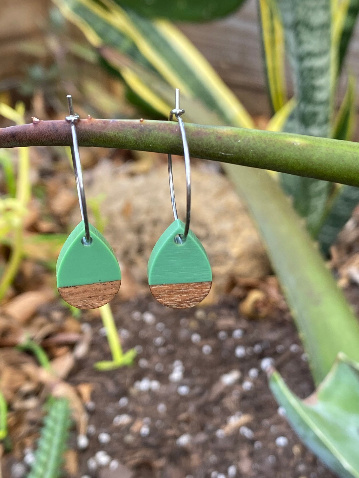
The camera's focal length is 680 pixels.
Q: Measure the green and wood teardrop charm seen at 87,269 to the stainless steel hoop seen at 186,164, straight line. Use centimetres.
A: The green and wood teardrop charm seen at 87,269 and the stainless steel hoop seen at 186,164 are 2.8 cm apart.
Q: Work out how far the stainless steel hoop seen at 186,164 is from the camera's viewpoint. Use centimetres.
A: The depth of the stainless steel hoop seen at 186,164 is 12.3 cm.
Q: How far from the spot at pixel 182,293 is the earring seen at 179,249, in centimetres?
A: The straight-line distance between the earring seen at 179,249 and the spot at pixel 182,293 is 0.9 cm.
